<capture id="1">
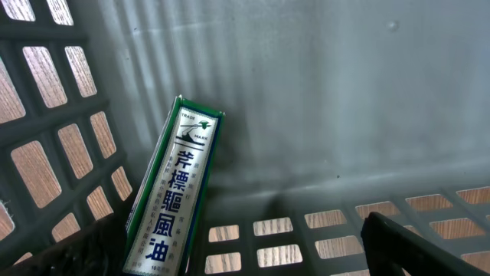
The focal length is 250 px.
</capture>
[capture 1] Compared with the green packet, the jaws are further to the right in the image.
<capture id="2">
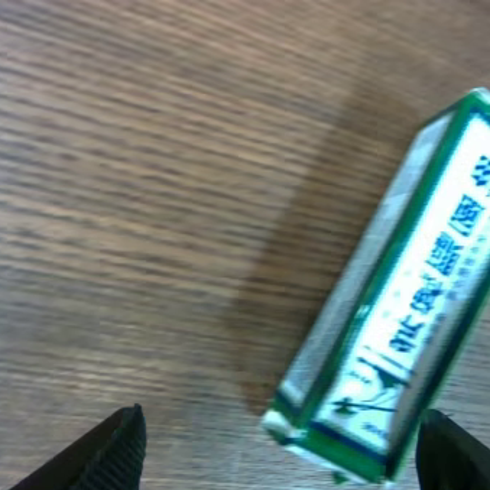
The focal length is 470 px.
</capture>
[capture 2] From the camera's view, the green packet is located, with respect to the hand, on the right.
